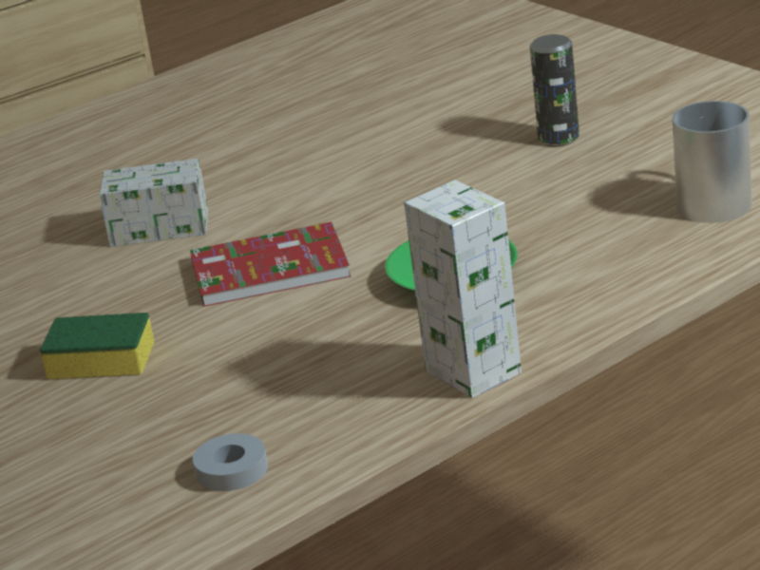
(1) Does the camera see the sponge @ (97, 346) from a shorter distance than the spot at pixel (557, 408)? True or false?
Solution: true
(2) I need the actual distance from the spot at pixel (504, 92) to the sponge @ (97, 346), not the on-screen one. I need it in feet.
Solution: approx. 2.6 ft
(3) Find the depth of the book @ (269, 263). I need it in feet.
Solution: approx. 7.2 ft
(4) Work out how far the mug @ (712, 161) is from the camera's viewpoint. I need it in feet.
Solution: approx. 7.0 ft
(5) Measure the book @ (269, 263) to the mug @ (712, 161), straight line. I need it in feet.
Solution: approx. 1.7 ft
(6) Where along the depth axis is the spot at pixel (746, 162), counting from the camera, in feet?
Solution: approx. 7.1 ft
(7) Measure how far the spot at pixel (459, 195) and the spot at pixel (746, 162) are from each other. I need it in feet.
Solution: approx. 1.5 ft
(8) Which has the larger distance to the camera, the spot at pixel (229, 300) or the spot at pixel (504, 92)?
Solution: the spot at pixel (504, 92)
